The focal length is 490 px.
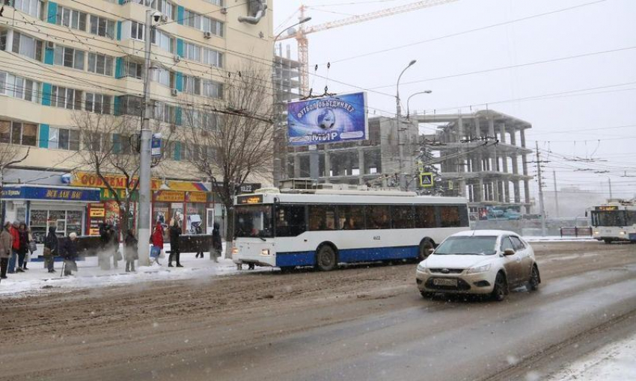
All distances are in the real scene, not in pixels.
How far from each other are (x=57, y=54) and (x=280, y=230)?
23.1 m

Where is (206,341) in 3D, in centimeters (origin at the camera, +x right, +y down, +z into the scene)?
(-159, 217, 698)

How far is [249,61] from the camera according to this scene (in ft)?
82.2

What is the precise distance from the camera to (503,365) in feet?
18.8

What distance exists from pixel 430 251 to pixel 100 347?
1599 cm

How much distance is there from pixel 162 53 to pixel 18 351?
1256 inches

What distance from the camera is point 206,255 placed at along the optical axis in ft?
81.5

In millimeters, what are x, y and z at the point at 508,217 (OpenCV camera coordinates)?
(26738, 3730, 68438)

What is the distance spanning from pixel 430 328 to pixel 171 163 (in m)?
29.6

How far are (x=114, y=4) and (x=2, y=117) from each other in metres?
11.5

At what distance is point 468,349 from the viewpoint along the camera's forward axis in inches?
254

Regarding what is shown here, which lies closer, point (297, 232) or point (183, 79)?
point (297, 232)

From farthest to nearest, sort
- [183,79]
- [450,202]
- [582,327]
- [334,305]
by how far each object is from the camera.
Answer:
[183,79], [450,202], [334,305], [582,327]

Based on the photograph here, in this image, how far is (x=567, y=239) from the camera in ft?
139

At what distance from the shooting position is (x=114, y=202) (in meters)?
32.5

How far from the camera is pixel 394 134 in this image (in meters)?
54.1

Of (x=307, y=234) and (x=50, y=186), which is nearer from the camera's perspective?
(x=307, y=234)

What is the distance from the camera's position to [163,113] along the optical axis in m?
32.8

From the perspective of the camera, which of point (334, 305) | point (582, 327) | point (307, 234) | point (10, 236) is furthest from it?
point (307, 234)

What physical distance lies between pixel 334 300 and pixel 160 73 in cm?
2935

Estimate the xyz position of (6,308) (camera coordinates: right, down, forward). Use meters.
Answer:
(-6.52, 2.48, 10.20)

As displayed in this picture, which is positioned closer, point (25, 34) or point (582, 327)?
point (582, 327)

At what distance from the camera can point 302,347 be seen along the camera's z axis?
6.62m
